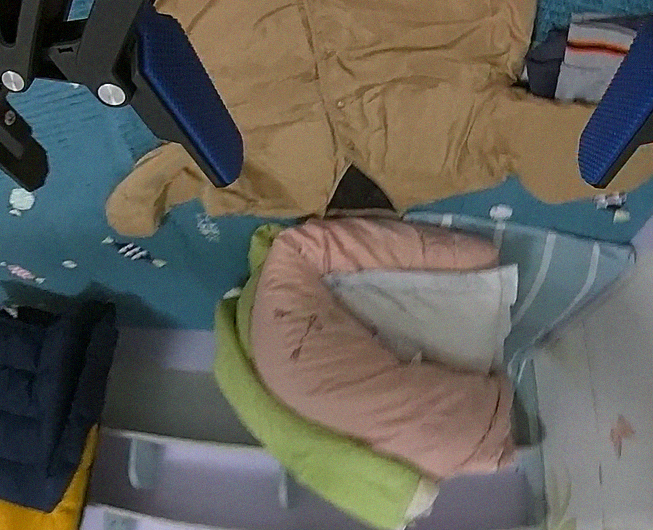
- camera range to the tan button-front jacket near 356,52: 48 cm
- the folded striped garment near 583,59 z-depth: 39 cm
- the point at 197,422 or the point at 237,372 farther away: The point at 197,422
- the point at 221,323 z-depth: 94 cm
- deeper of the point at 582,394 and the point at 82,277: The point at 82,277
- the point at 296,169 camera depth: 69 cm
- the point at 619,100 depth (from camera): 8 cm
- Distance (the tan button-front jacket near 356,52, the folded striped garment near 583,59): 28 cm
